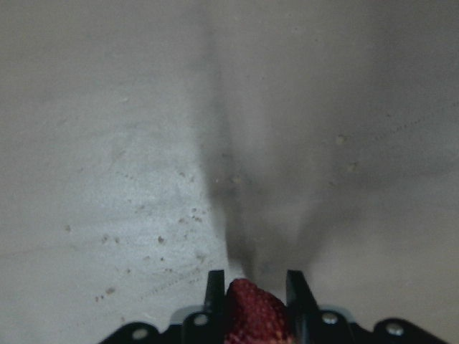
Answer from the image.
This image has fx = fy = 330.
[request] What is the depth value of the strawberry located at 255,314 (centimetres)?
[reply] 13.5 centimetres or so.
